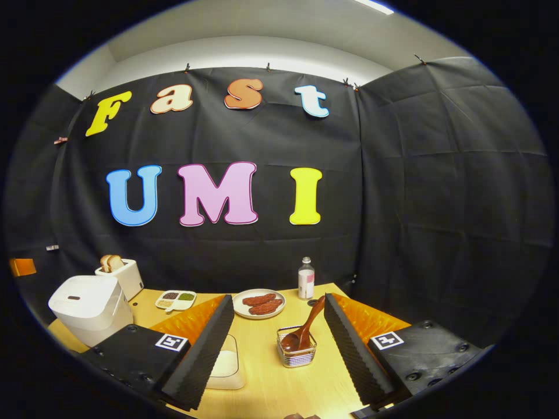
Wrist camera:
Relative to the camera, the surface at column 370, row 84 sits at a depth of 88 cm.
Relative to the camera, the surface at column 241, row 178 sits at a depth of 81 cm.
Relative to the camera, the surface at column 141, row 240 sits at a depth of 68 cm.
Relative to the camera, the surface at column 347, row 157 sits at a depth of 98 cm.
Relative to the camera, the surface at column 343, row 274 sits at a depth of 99 cm.
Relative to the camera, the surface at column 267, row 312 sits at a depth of 55 cm.
